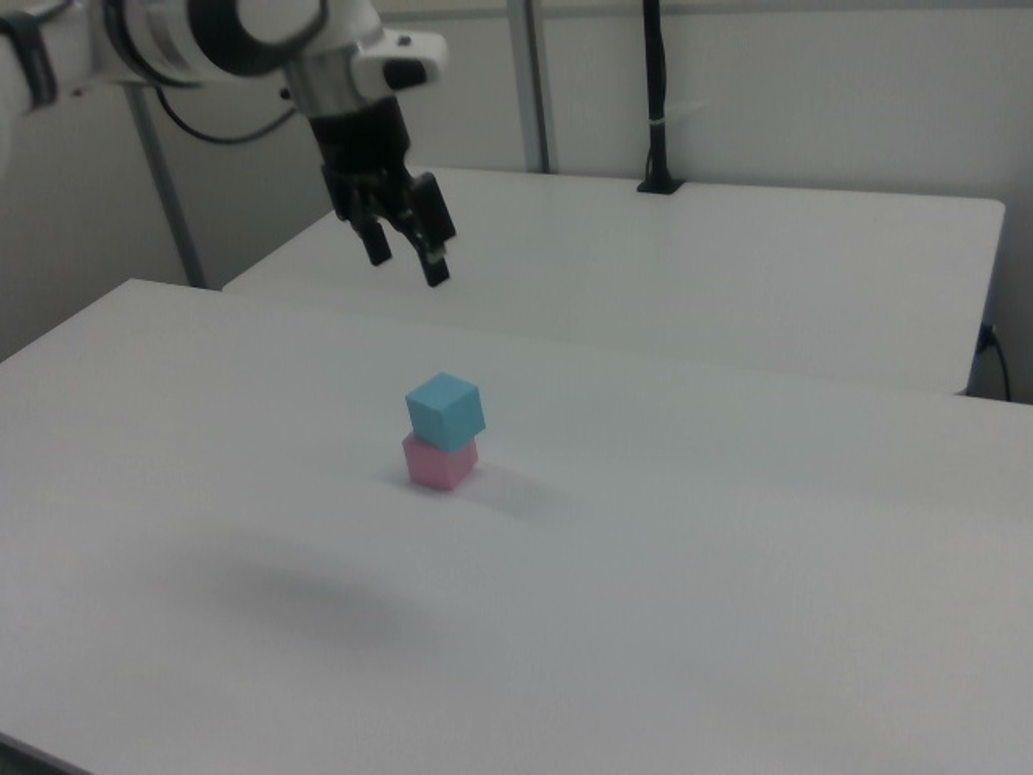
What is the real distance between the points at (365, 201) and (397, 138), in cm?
7.7
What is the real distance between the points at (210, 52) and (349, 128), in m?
0.143
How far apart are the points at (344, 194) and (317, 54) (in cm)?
17.4
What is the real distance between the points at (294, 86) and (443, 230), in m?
0.163
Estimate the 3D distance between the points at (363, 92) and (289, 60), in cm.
6.1
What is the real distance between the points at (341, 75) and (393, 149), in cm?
7.6
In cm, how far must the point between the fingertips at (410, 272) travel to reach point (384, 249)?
4.6
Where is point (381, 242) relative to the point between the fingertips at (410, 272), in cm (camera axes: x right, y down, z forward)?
-3.0, -3.0, 2.2
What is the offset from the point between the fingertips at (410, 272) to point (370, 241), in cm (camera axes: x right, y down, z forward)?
-3.9, -3.0, 1.3
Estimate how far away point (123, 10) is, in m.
0.687
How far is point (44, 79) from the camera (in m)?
0.675
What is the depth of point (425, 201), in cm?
80.5
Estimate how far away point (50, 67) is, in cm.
67.9
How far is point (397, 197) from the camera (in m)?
0.823
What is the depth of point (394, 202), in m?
0.829
